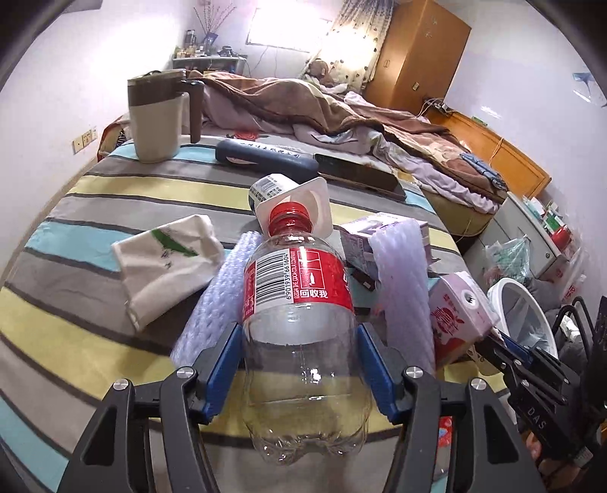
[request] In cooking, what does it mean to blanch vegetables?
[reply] It means briefly boiling them and then cooling them quickly, usually in ice water.
[request] Quick one: depth of the object at (300, 303)?
[reply] 102 millimetres.
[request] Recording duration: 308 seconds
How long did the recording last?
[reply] The recording lasted 308 seconds.
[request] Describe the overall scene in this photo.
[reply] A gripper reaches over a striped surface in a bedroom, with a clear plastic bottle between its padded jaws. Around it are a mug, small cartons, a crumpled wrapper and other small items. Behind them are rumpled bedding, a wooden wardrobe and a bright window with a patterned curtain.
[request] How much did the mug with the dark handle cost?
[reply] The photo gives no way to tell what the mug cost.
[request] Give me the width of the object at (300, 303), please.
[reply] 54 millimetres.
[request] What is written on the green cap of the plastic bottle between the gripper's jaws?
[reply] The cap on that bottle is red, not green, and no writing can be made out on it.
